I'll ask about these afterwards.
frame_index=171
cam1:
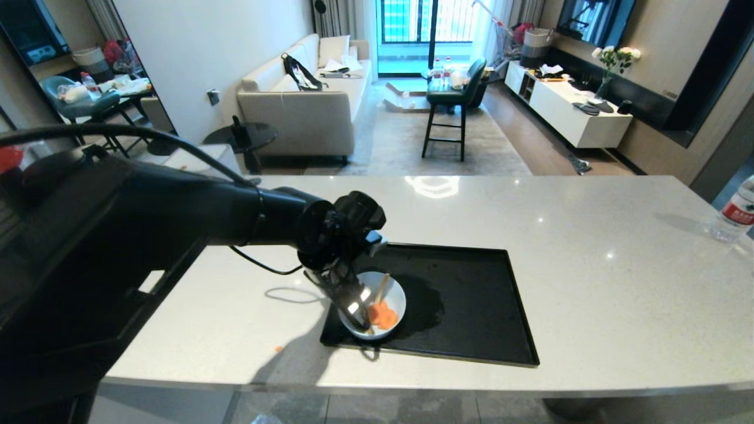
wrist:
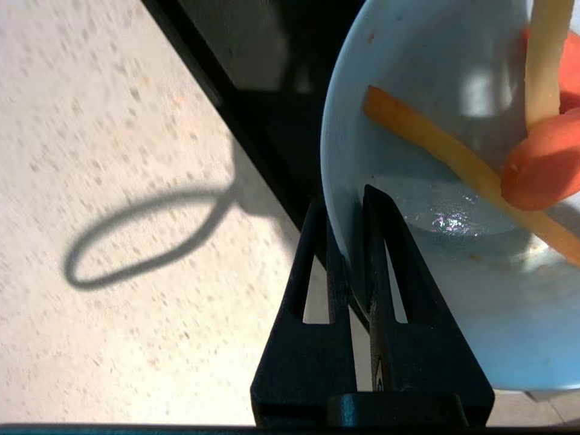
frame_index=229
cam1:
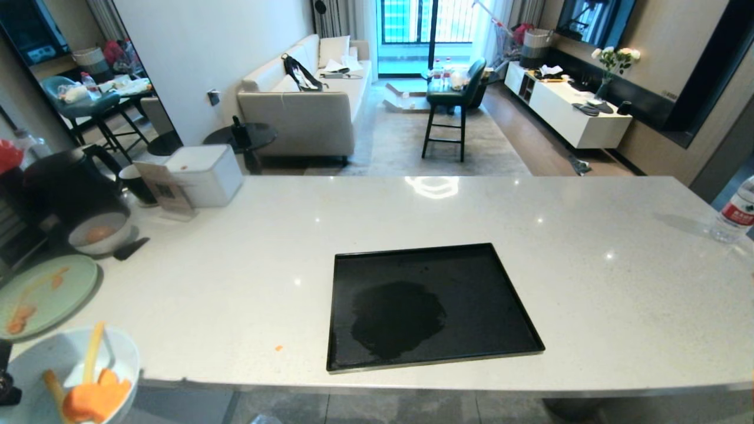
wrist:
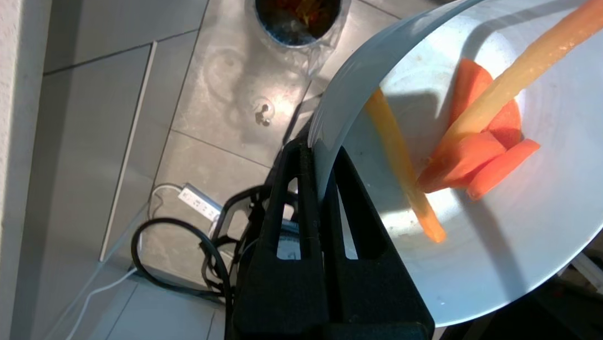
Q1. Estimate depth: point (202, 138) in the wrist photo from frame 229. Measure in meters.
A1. 1.165

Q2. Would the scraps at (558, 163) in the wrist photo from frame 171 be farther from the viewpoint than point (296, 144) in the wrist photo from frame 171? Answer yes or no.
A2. No

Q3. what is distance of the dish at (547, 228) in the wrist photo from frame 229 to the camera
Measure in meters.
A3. 0.205

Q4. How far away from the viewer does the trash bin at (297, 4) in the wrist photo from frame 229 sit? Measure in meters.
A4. 0.906

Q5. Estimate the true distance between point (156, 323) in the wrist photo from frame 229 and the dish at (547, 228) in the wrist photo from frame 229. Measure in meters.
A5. 1.364

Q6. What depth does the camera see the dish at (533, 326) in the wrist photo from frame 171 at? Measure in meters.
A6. 0.133

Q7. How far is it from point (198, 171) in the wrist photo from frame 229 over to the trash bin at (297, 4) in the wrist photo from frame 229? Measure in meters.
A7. 0.630

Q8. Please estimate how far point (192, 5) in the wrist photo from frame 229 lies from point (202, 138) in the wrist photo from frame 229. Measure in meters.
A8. 0.468

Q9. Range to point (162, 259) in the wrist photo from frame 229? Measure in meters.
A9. 1.380

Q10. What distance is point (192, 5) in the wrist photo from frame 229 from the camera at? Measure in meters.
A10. 0.786

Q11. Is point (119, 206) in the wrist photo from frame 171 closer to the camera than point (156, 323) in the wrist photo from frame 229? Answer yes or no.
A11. Yes

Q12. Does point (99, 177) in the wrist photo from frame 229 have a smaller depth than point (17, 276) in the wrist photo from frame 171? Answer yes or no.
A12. No

